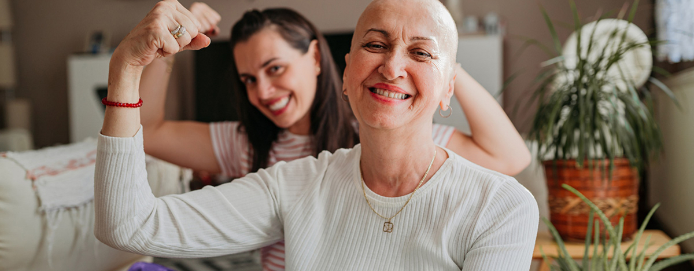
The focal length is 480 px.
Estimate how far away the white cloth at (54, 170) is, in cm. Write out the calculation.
Edge pixels: (0, 155), (96, 139)
True span ≈ 22.1 cm
Apparent span = √((96 − 0)² + (155 − 139)²) = 97 px
Depth = focal length × true span / apparent span = 480 × 22.1 / 97 = 109.4 cm
